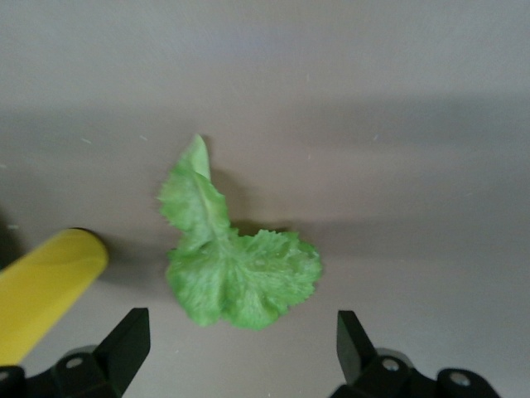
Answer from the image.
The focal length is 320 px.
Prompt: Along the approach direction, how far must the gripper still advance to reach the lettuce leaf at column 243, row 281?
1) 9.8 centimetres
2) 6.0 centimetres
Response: 1

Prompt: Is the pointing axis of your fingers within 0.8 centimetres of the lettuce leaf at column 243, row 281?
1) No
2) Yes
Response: 1

